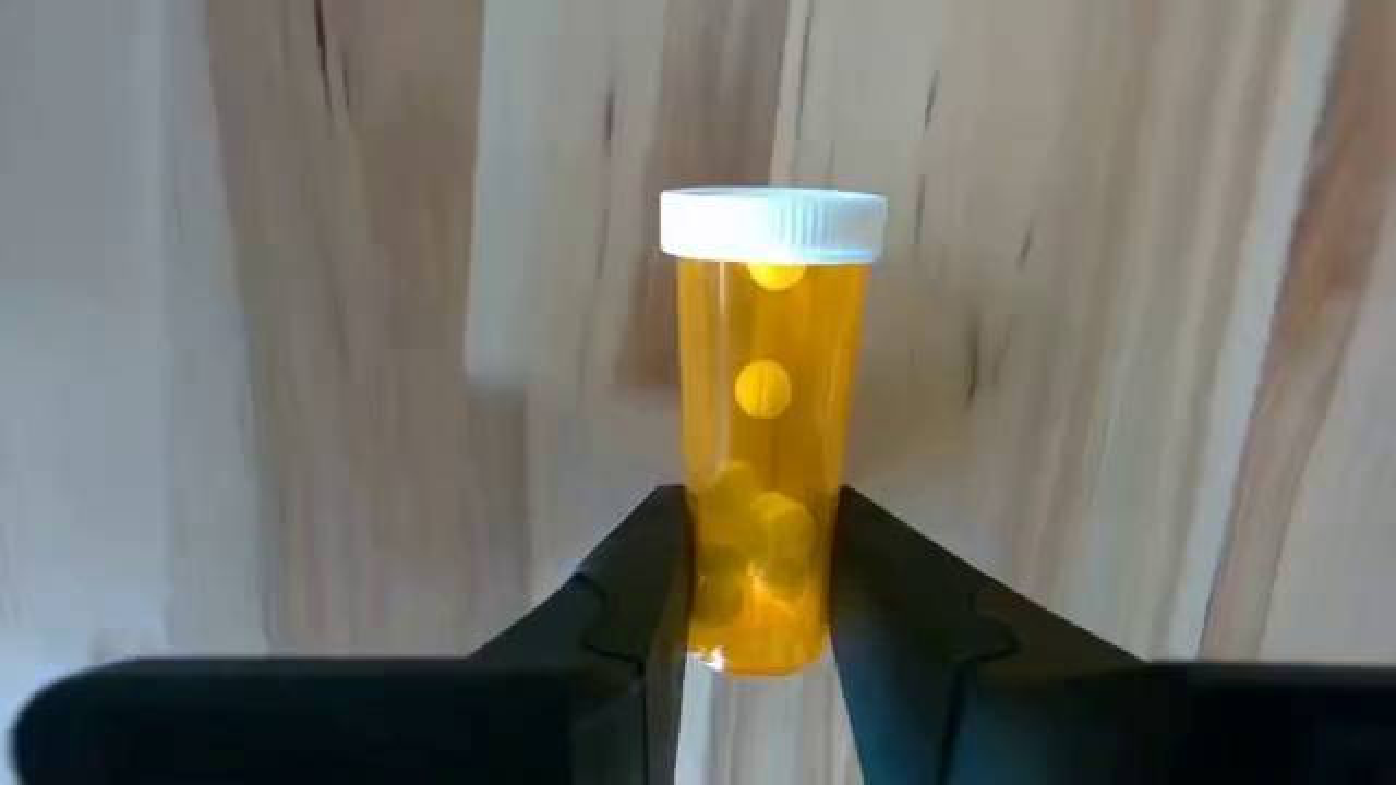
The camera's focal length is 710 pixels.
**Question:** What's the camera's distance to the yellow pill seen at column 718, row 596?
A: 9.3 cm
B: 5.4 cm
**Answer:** A

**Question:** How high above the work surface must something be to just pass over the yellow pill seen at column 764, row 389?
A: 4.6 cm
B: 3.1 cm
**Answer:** B

